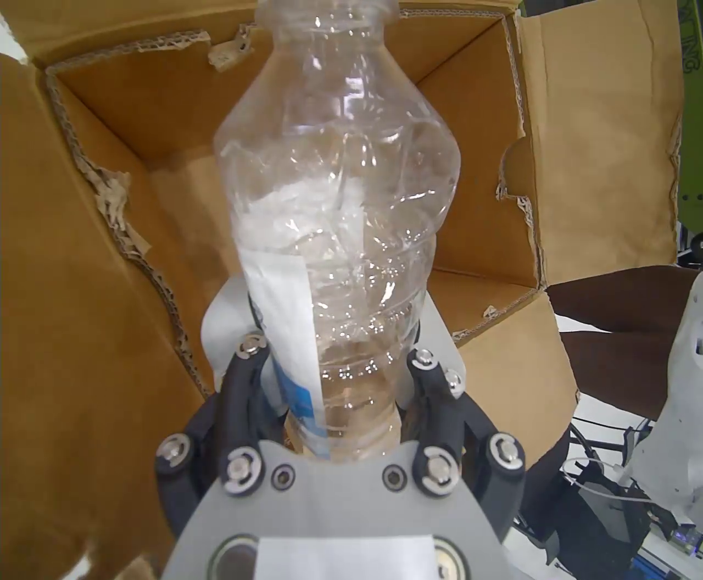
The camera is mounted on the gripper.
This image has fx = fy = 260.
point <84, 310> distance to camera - 9.7 centimetres
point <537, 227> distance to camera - 23.1 centimetres
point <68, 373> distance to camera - 8.8 centimetres
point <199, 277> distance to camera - 26.1 centimetres
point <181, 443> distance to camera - 6.3 centimetres
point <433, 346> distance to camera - 10.1 centimetres
